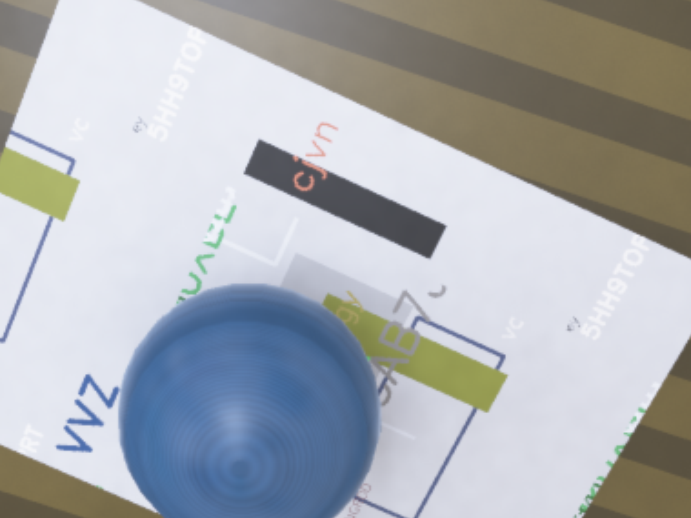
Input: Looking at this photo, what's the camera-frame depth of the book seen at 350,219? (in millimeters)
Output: Roughly 221 millimeters.
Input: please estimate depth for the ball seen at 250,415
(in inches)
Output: Around 6.3 inches.
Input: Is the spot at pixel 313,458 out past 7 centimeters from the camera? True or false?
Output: true
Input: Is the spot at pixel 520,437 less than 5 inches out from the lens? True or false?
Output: false
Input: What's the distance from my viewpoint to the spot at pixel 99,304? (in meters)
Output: Depth: 0.220 meters.
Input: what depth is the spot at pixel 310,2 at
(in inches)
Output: It's about 8.7 inches away.
